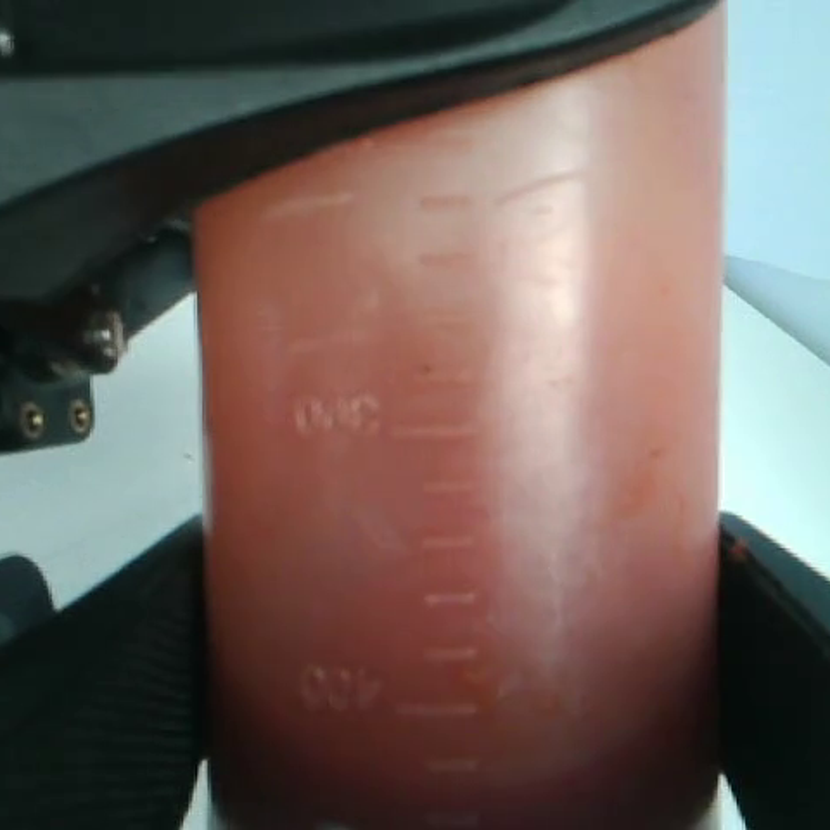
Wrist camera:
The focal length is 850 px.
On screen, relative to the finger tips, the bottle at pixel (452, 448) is higher.
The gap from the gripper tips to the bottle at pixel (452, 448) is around 0.046 m.
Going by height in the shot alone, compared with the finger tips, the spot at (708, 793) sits lower.
